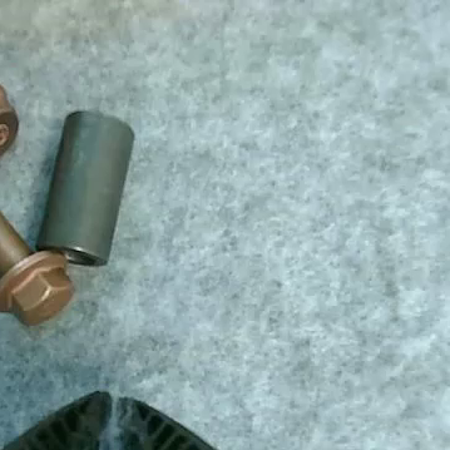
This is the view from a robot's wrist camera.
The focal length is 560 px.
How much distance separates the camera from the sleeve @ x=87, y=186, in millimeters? 132mm
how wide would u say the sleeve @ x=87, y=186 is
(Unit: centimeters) 1.7cm
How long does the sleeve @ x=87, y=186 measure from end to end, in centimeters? 3.6cm
